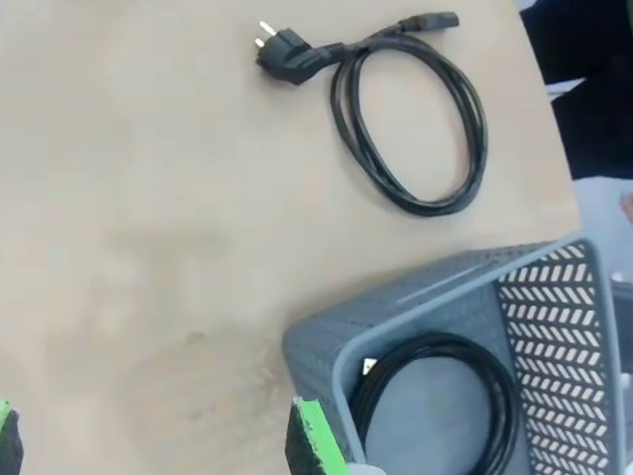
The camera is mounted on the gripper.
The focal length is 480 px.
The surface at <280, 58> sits 33.7cm from the camera.
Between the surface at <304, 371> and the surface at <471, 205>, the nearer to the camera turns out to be the surface at <304, 371>.
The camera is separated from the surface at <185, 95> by 34.0cm.
